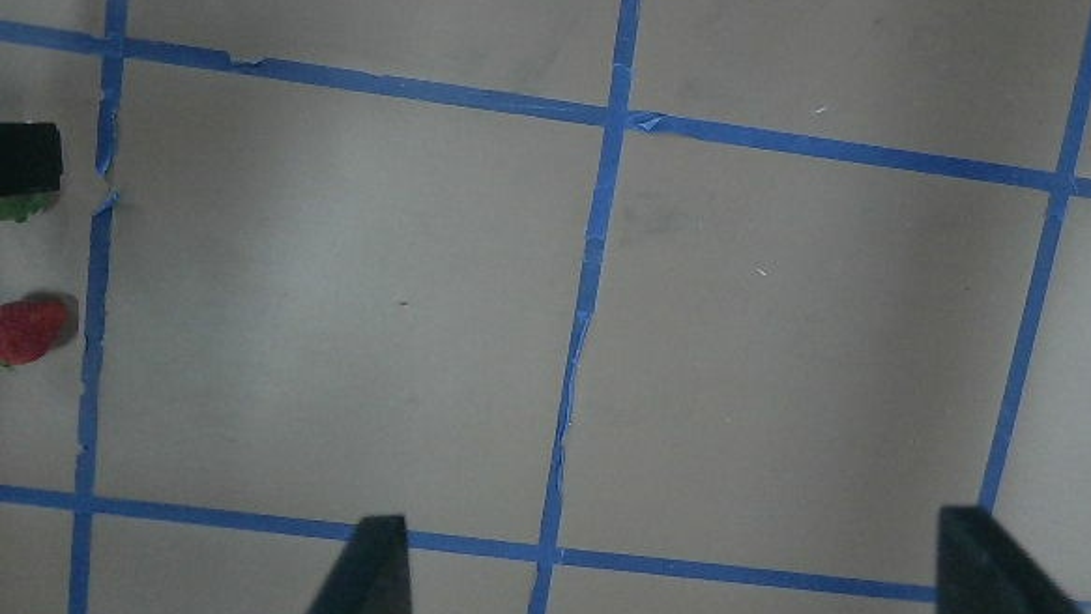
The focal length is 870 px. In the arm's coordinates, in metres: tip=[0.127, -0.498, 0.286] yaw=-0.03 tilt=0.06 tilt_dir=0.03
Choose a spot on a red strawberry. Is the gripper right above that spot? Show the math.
Red strawberry: pixel (30, 326)
Spot straight below the gripper: (595, 274)
Error right in the picture: about -0.272 m
Error up in the picture: about -0.012 m
Picture right, in the arm's axes = (cos(yaw), sin(yaw)) = (cos(-0.03), sin(-0.03)) = (1.000, -0.030)
Picture up, in the arm's axes = (-sin(yaw), cos(yaw)) = (0.030, 1.000)
Move = error right * picture right + error up * picture up = -0.272 * (1.000, -0.030) + (-0.012) * (0.030, 1.000) = (-0.272, -0.004) m
New position = tip + move = (0.127, -0.498) + (-0.272, -0.004) = (-0.145, -0.502) m
Distance to move = sqrt((-0.272)^2 + (-0.004)^2) = 0.272 m
Lined up (within 0.02 m)? 0.272 >= 0.02, so no
